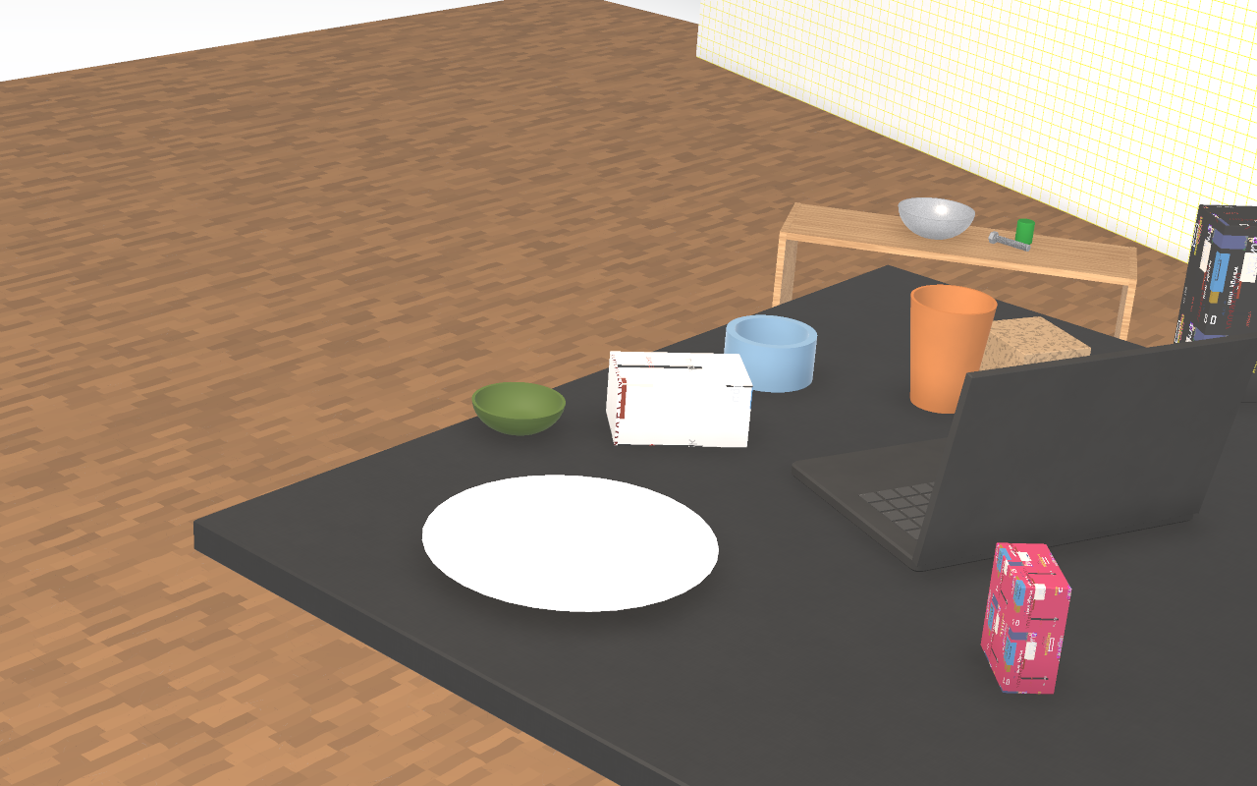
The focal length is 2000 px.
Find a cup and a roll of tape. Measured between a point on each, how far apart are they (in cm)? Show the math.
Cup: pixel (946, 342), depth ≈ 196.4 cm
Roll of tape: pixel (773, 351), depth ≈ 200.6 cm
Difference across the image ≈ 16.7 cm
Depth difference = 200.6 - 196.4 = 4.2 cm
Straight-line distance = √(difference across the image² + depth difference²) = √(16.7² + 4.2²) = 17.2 cm
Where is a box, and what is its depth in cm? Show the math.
Position in the image: (1025, 618)
Opposite edges: (1014, 692), (1037, 545)
Size in pixels = √((1037 - 1014)² + (692 - 545)²) = 149 px
Physical size ≈ 11.3 cm
Depth = focal length · physical size / size in pixels = 2000 · 11.3 / 149 = 151.7 cm
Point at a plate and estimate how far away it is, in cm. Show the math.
Position in the image: (570, 543)
Opposite edges: (422, 537), (718, 549)
Size in pixels = √((718 - 422)² + (549 - 537)²) = 296 px
Physical size ≈ 24.4 cm
Depth = focal length · physical size / size in pixels = 2000 · 24.4 / 296 = 164.9 cm
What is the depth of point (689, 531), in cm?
169.2
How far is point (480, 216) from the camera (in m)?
5.343
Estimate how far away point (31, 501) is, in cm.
364.2
